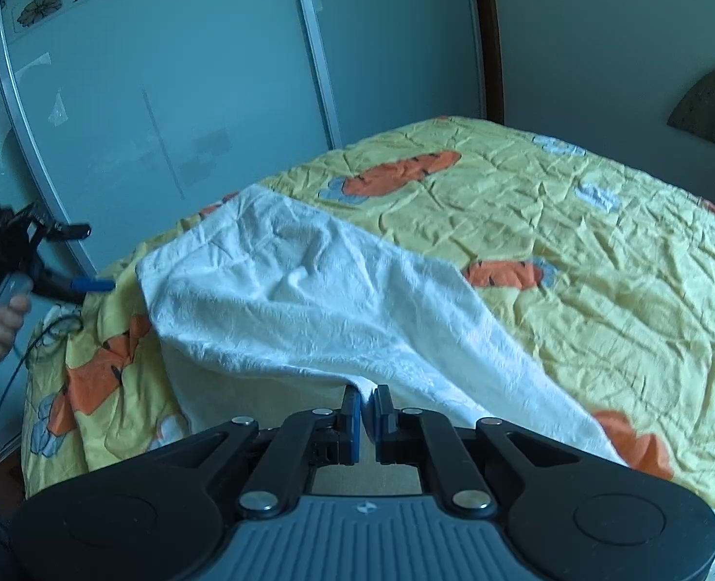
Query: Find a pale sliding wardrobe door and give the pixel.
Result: (176,105)
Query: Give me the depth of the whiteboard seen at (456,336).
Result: There isn't a whiteboard in this view.
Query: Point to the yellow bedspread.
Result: (613,255)
